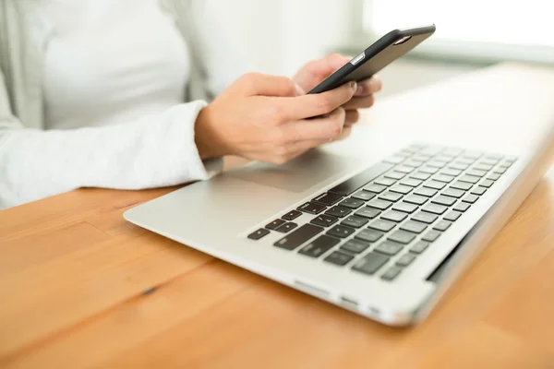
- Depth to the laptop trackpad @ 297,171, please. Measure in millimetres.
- The depth is 610 mm.
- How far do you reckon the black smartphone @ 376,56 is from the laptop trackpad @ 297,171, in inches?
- I'd say 4.8 in.
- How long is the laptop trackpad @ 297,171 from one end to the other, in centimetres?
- close to 11.8 cm
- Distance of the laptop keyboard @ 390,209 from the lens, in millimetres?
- The camera is 511 mm from the laptop keyboard @ 390,209.
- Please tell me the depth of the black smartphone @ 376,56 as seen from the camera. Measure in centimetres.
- About 55.9 cm.
